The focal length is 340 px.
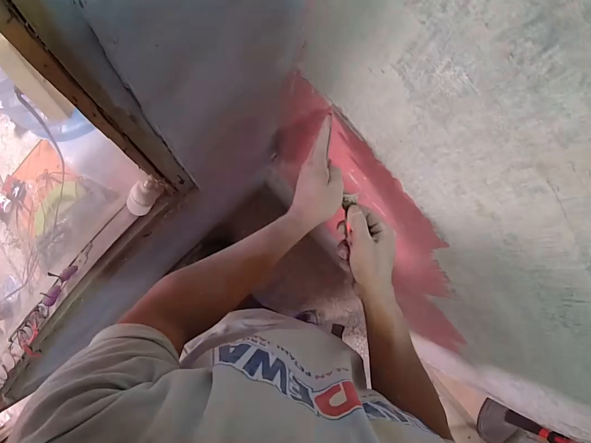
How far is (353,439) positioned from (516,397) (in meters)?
0.788

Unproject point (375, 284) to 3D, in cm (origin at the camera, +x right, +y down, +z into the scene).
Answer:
(10.7, 8.5, 44.4)

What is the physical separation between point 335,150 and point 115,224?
50.3cm

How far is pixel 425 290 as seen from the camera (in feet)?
2.478

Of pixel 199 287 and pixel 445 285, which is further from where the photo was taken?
pixel 445 285

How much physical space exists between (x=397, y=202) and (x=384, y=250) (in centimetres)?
15.9

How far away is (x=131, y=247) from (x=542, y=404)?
3.478 feet

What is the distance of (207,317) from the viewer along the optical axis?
0.409 m

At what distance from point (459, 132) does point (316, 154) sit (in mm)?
210

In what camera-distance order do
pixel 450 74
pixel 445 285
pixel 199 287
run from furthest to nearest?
pixel 445 285, pixel 199 287, pixel 450 74

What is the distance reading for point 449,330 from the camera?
811 millimetres

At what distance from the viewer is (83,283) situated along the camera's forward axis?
26.76 inches

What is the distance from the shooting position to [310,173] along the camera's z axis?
1.577 feet

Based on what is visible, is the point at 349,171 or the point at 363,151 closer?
the point at 363,151

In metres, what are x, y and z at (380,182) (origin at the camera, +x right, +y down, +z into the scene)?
(0.149, -0.070, 0.590)

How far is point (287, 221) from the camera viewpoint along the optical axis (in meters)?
0.467

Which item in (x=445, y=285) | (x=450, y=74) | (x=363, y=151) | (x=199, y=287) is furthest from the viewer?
(x=445, y=285)

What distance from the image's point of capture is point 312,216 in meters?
0.471

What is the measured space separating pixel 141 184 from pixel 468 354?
3.024 feet

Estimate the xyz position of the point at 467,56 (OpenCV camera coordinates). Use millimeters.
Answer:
(154, -157, 261)

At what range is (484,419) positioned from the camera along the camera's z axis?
1.310 meters

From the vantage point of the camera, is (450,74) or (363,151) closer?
(450,74)

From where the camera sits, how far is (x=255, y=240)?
0.439m
